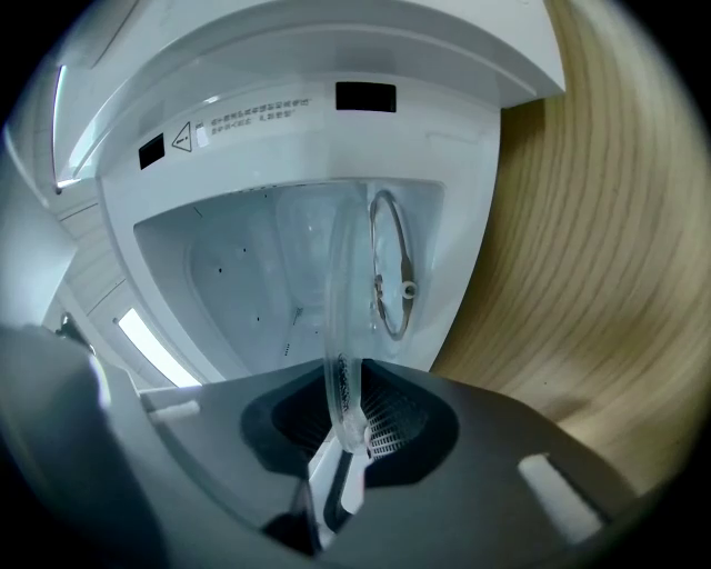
Looking at this photo, would you say the spot at pixel 266,367 is nearer to the camera than the spot at pixel 200,262? Return JSON.
=> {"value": false}
Is the spot at pixel 243,299 nearer to the camera than the spot at pixel 230,282, or the other way round? Return JSON.
=> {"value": "spot at pixel 230,282"}
Estimate the distance from the camera to the spot at pixel 321,292. (in metres) Return JSON.
=> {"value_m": 0.382}
I need the actual distance from the spot at pixel 267,366 to the spot at pixel 266,367, not the on-screen one. (in metres) Return JSON.
=> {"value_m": 0.005}
So how far away from us is the spot at pixel 258,239 in this picture in metres? Return JSON.
=> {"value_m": 0.254}
